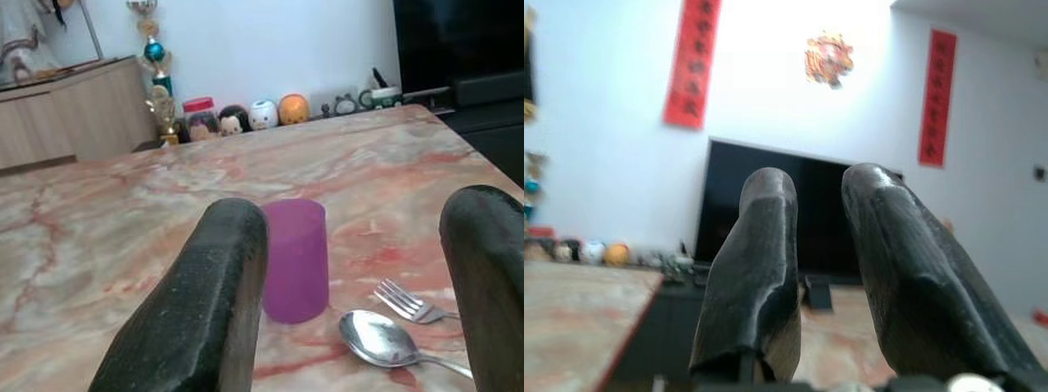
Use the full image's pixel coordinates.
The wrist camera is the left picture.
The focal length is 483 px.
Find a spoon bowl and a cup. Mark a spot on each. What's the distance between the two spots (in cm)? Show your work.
Spoon bowl: pixel (374, 339), depth ≈ 32.4 cm
Cup: pixel (294, 259), depth ≈ 35.3 cm
Difference across the image ≈ 7.5 cm
Depth difference = 35.3 − 32.4 = 2.9 cm
Distance = √(difference across the image² + depth difference²) = √(7.5² + 2.9²) = 8.0 cm
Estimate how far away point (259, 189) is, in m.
0.69
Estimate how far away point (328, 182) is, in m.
0.67
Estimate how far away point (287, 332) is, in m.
0.38
